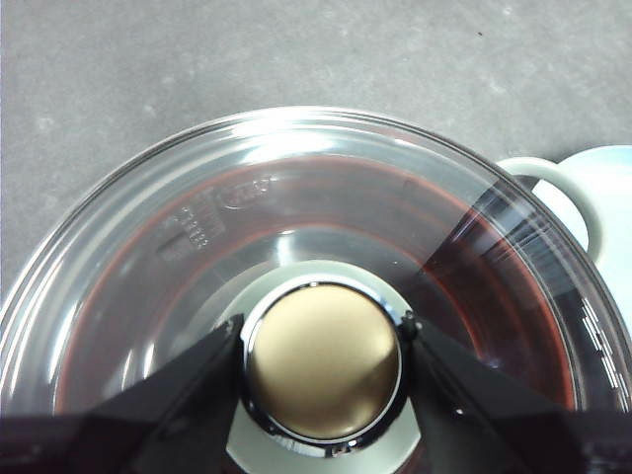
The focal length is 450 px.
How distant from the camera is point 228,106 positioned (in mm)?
368

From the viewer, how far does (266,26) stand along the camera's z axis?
0.398 meters

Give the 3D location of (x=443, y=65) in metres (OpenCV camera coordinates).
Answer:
(0.104, -0.149, 0.391)

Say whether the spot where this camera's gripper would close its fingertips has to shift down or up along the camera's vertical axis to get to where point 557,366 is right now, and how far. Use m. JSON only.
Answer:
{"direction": "down", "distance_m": 0.025}

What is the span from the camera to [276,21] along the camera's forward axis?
400mm

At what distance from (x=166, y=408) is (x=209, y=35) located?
37.9 centimetres

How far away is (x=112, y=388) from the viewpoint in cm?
17.2

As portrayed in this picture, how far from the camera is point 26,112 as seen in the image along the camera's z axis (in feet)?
1.191

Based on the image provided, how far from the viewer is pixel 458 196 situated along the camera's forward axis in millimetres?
191

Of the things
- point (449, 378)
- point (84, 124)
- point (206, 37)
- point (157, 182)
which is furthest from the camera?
point (206, 37)

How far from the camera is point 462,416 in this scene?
3.61 inches

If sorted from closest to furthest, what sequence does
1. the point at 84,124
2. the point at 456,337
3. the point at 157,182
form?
the point at 157,182 → the point at 456,337 → the point at 84,124

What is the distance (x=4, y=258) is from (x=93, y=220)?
0.217 m

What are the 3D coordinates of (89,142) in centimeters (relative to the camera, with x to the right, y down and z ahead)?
(-18.4, -7.5, 35.4)

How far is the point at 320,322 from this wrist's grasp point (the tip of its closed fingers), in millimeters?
20

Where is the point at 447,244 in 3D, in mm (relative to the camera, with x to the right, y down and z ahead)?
(54, 3, 196)

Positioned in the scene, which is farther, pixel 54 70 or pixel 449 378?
pixel 54 70

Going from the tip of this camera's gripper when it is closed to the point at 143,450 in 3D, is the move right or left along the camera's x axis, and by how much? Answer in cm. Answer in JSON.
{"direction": "left", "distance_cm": 3.0}

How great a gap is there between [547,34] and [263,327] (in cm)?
42.0

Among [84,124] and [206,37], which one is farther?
[206,37]

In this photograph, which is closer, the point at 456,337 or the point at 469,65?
the point at 456,337

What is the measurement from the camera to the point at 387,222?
0.197 metres

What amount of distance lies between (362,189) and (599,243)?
120 mm

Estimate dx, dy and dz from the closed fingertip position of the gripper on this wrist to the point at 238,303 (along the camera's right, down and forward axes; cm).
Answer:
(-2.6, -0.7, 0.5)

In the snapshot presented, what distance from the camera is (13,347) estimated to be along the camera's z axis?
154 millimetres

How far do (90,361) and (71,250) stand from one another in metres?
0.042

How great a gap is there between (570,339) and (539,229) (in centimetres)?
4.6
